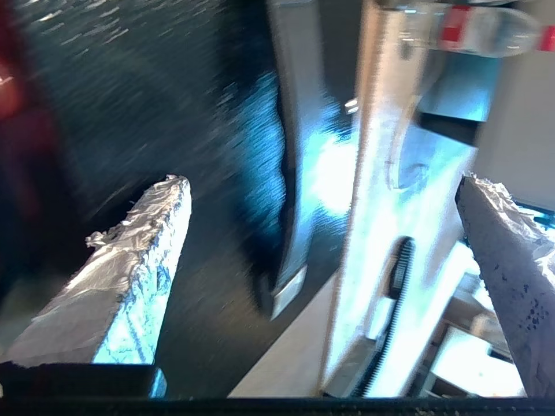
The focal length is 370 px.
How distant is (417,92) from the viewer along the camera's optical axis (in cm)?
63.6

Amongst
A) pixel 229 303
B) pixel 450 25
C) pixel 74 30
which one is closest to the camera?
pixel 74 30

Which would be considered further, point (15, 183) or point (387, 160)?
point (387, 160)

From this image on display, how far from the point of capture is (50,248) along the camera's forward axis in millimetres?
209

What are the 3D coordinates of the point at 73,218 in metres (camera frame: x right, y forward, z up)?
(-0.115, 0.214, -0.006)

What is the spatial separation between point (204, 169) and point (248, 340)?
0.766ft

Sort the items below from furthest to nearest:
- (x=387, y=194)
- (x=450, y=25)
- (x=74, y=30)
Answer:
(x=387, y=194), (x=450, y=25), (x=74, y=30)

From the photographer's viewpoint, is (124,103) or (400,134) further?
(400,134)

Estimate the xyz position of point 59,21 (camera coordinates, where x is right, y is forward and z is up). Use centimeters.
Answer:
(-10.0, 17.4, 8.6)

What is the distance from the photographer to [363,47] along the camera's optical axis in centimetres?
45.2

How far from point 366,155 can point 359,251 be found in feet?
0.625

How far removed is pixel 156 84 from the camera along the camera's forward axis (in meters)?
0.222

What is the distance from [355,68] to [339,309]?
16.92 inches

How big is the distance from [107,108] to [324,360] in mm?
631

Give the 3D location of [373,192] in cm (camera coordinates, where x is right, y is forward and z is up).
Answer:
(16.7, 64.3, 2.6)

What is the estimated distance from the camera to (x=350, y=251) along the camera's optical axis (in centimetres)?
64.3

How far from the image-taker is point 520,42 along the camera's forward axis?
1.548 ft

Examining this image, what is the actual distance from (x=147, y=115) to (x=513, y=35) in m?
0.488

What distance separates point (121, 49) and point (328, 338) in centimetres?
60.7

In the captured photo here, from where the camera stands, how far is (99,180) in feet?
0.714

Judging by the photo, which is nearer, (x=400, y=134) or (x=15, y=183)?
(x=15, y=183)

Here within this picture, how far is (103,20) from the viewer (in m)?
0.190

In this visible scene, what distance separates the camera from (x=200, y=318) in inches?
13.24
